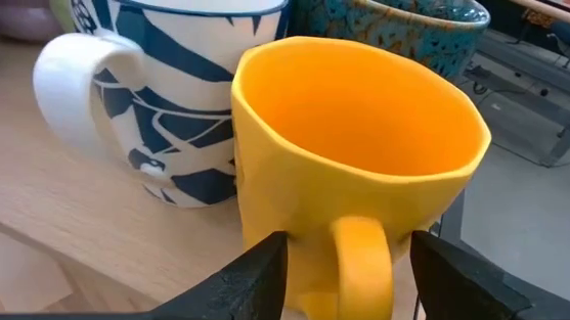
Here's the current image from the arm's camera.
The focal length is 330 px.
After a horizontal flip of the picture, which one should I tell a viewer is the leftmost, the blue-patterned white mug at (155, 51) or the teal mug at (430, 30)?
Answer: The teal mug
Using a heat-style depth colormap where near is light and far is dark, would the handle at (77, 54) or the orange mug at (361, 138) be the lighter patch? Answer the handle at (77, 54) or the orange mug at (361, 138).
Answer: The handle
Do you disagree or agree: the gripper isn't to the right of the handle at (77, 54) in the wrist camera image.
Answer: Disagree
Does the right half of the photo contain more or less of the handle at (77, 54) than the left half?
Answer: Less
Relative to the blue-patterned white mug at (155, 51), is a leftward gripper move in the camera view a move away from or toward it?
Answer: Toward
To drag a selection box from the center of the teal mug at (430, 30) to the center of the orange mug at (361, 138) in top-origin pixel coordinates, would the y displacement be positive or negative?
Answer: Positive
